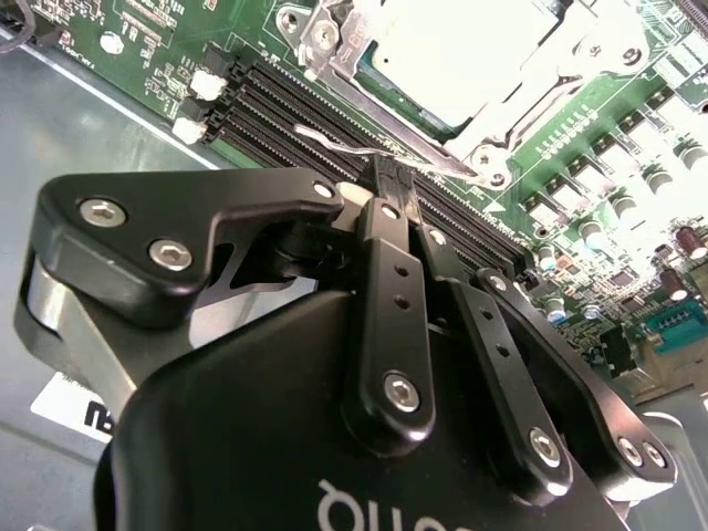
Input: Tell me the distance from the viewpoint to the cpu seen at x=443, y=43.
Output: ~13.7cm.
Input: Report the depth value at the socket seen at x=332, y=34.
Output: ~14.3cm.
Input: From this vantage point, how far off is the thin silvery retention lever seen at x=332, y=144?
Output: ~17.2cm.
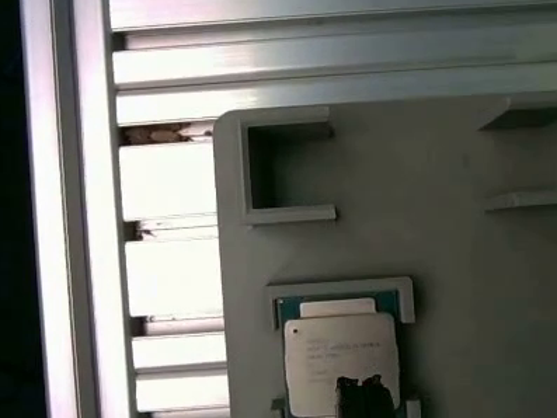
Input: Tell me the distance from the viewpoint to the cpu seen at x=340, y=359.
Output: ~20.8cm.
Input: Report the depth value at the spot at x=199, y=404.
Output: ~23.5cm.
Input: From this vantage point, how far off is the spot at x=446, y=359?
Output: ~21.9cm.
